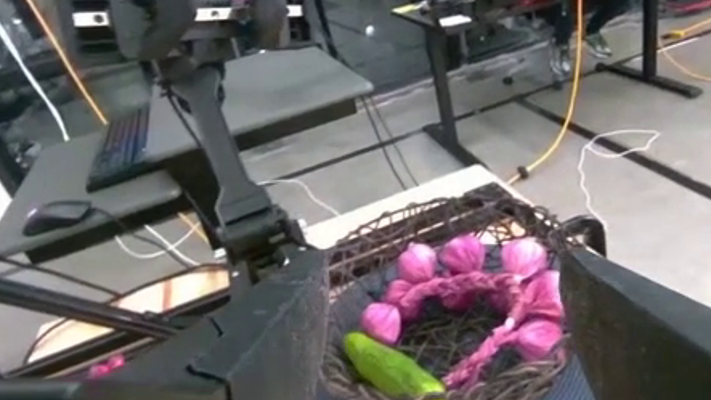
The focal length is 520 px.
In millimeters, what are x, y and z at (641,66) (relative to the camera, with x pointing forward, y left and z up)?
(3231, -1887, 879)

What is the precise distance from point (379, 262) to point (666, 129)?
2.461m

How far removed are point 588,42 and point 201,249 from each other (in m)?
2.805

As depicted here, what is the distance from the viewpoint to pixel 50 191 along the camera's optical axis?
3.776 feet

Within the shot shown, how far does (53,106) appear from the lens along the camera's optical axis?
3.449 metres

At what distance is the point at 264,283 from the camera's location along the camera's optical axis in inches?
3.52

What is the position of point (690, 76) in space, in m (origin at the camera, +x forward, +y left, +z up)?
(2.947, -2.042, 0.751)

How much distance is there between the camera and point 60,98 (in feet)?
11.382

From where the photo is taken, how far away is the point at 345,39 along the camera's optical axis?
3665 millimetres

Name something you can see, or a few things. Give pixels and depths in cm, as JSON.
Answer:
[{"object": "basket", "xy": [440, 297], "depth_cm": 61.4}]

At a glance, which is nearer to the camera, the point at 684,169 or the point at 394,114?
the point at 684,169

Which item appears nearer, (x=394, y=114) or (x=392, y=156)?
(x=392, y=156)

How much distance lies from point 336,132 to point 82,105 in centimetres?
165.3

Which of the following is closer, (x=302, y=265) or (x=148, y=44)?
(x=302, y=265)

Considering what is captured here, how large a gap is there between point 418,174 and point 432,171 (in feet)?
0.260

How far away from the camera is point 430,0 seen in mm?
2644

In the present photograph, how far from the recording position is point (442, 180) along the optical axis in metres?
0.936

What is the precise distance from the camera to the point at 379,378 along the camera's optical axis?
50.7cm
